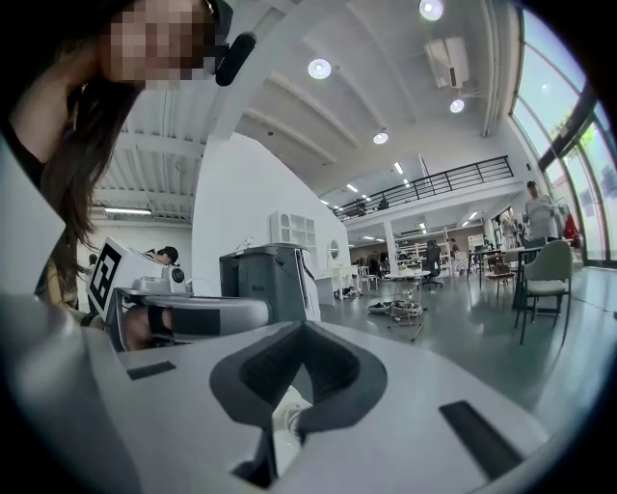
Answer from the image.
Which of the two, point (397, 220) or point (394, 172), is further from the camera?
point (394, 172)
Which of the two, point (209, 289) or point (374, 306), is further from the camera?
point (374, 306)
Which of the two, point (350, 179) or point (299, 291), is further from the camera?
point (350, 179)
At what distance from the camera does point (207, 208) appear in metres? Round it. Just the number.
1.2
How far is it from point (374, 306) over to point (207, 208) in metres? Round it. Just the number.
2.5
